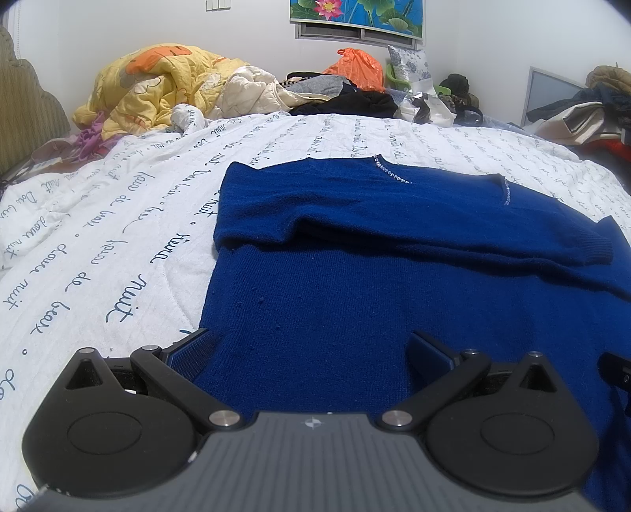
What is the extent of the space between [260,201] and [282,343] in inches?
5.61

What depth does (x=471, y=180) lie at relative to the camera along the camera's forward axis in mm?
338

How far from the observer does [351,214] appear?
9.14 inches

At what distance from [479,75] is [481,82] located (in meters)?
0.07

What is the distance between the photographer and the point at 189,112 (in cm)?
54.7

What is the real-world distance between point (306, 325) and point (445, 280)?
102 millimetres

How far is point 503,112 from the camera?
6.259ft

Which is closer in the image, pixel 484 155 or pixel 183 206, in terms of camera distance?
pixel 183 206

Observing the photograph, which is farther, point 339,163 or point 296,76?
point 296,76

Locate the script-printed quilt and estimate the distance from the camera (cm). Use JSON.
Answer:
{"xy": [118, 236], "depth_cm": 24.1}

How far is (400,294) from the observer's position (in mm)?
180

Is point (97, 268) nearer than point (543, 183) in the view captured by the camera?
Yes

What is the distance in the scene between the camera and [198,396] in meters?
0.07

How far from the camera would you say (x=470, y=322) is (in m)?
0.16

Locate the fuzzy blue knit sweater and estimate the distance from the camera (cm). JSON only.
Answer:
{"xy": [355, 275], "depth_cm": 19.3}

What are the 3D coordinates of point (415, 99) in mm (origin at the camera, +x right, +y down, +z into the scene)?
(307, -499, 737)

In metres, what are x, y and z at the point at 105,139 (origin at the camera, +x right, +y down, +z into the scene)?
(-0.568, -0.354, 0.610)

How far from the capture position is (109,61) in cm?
127.5

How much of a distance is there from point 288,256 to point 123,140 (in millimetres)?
586
